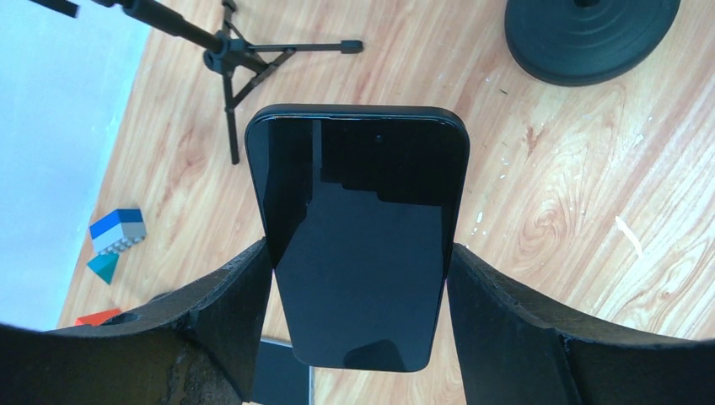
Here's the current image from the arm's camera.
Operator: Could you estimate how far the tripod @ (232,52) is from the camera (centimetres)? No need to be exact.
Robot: About 33 cm.
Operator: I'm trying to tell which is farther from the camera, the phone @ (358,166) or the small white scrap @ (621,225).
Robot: The farther one is the small white scrap.
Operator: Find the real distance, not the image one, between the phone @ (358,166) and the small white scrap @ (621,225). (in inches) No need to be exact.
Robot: About 10 in.
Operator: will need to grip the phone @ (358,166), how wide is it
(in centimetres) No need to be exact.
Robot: I'd say 7 cm.
